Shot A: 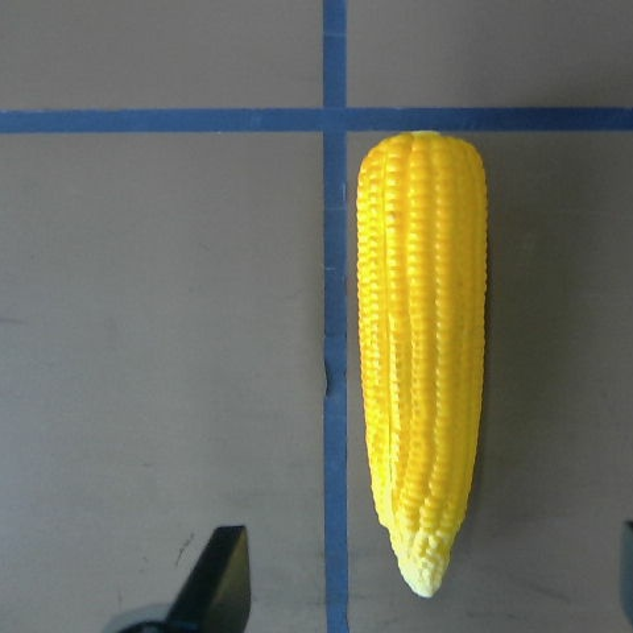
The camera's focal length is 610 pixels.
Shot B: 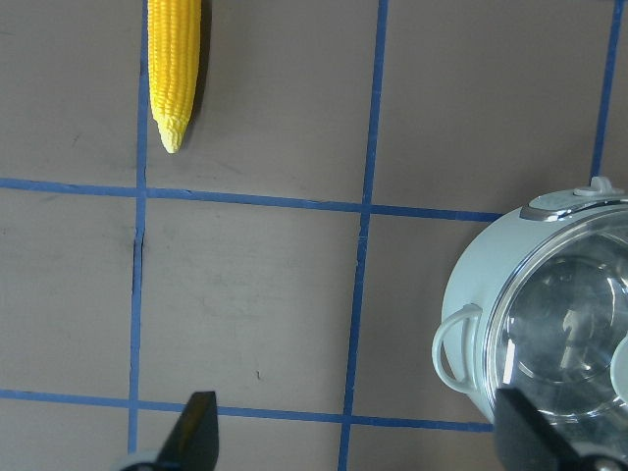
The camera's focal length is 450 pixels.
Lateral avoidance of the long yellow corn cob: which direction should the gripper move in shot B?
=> right
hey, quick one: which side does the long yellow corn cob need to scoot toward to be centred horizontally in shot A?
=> left
